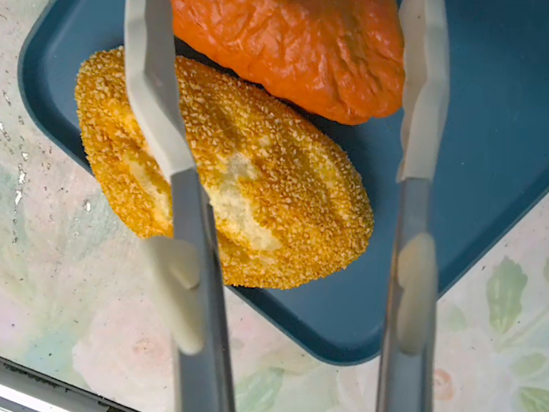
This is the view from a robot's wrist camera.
What's the depth to the seeded oval loaf at (269, 205)?
A) 15.7 cm B) 45.1 cm C) 22.3 cm D) 31.7 cm
Answer:
C) 22.3 cm
What is the Euclidean distance between pixel (318, 333) and the seeded oval loaf at (269, 205)?
A) 11.9 cm B) 22.0 cm
Answer:
A) 11.9 cm
What's the depth of pixel (106, 298) in this frame?
A) 8.4 cm B) 16.0 cm C) 58.2 cm D) 30.5 cm
Answer:
D) 30.5 cm
Which object, pixel (52, 20) or pixel (405, 396), has more distance to the camera?
A) pixel (405, 396) B) pixel (52, 20)
Answer:
B) pixel (52, 20)
Find out if pixel (357, 48) is farther than 15 cm from the camera
A) Yes B) No
Answer:
A) Yes
